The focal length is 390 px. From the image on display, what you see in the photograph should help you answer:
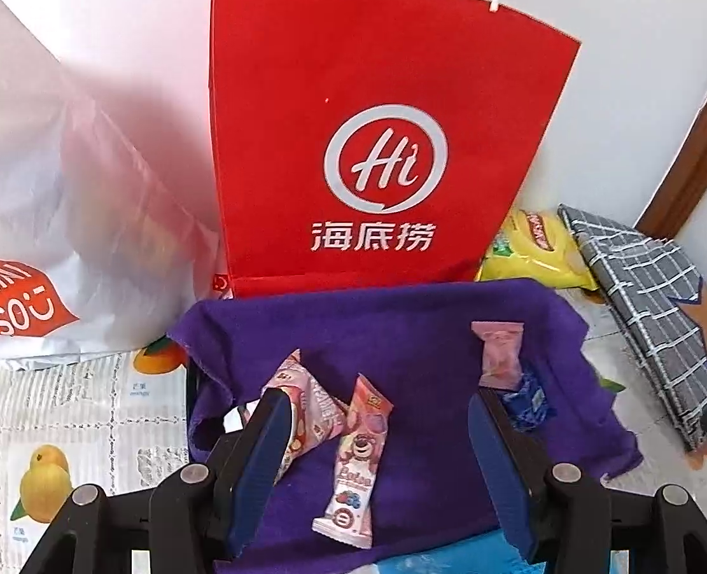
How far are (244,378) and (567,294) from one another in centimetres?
36.6

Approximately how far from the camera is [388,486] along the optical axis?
24.8cm

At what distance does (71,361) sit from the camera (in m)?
0.275

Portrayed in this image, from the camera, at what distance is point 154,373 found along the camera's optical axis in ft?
0.934

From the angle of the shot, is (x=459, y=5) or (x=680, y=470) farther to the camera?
(x=680, y=470)

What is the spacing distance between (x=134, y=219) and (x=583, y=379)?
382 mm

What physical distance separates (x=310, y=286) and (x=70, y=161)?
20.9 cm

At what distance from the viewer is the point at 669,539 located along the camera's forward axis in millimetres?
43

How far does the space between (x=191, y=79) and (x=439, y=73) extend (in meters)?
0.193

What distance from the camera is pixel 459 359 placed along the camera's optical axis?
12.91 inches

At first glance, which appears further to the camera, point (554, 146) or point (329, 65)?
point (554, 146)

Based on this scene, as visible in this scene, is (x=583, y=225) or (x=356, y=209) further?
(x=583, y=225)

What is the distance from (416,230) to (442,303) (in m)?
0.085

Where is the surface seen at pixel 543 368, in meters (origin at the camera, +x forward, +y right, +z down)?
(0.326, 0.175, 0.075)

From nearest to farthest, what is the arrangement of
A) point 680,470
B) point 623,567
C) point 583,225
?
point 623,567
point 680,470
point 583,225

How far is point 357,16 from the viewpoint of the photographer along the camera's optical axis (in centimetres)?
17.2

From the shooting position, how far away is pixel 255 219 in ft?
0.867

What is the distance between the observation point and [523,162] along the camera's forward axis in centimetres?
26.3

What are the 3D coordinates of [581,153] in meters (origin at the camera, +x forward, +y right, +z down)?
(0.421, 0.290, -0.176)

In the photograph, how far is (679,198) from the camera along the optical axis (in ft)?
1.578

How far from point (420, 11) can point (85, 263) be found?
0.793 feet

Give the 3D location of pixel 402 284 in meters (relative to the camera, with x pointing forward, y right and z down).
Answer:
(0.340, 0.043, -0.002)

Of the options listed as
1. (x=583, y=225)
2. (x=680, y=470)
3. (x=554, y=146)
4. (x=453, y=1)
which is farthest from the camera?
(x=583, y=225)
